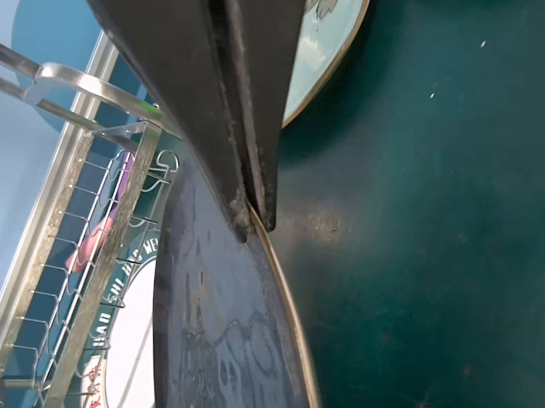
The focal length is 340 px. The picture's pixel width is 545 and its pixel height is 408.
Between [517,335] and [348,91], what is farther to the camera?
[348,91]

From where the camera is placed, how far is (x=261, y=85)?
3.45 inches

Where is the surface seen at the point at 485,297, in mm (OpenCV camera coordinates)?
(93, 38, 139)

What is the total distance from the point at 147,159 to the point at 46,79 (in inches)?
3.52

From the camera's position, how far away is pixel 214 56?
76 millimetres

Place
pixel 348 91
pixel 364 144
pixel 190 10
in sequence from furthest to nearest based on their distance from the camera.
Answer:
pixel 348 91
pixel 364 144
pixel 190 10

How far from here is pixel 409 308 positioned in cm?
16.0

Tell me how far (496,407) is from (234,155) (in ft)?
0.440

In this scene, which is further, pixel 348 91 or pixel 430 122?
pixel 348 91

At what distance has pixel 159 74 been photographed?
75mm

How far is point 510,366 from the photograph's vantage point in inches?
4.87

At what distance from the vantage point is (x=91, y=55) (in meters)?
0.587

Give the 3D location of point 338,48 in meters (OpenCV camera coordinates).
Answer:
(0.047, -0.100, 0.242)

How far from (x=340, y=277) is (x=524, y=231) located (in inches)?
3.70

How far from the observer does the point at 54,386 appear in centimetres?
24.9

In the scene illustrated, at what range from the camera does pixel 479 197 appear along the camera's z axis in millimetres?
154

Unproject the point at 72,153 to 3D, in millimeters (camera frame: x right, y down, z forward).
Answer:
(-297, -68, 553)

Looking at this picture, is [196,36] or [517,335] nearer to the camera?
[196,36]

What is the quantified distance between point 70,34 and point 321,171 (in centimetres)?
52.2

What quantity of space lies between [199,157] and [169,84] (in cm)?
1.8

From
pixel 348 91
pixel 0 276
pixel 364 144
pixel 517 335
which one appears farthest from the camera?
pixel 0 276

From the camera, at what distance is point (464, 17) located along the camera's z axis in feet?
0.635

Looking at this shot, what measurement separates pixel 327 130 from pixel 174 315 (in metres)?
0.152
